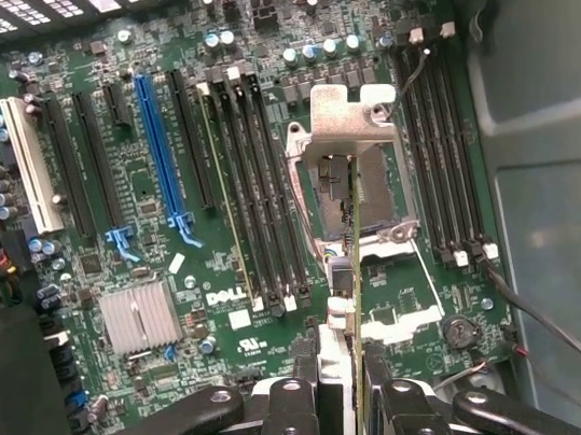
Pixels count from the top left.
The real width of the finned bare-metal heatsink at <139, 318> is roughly 45mm.
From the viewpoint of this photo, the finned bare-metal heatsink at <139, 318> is 279mm away.
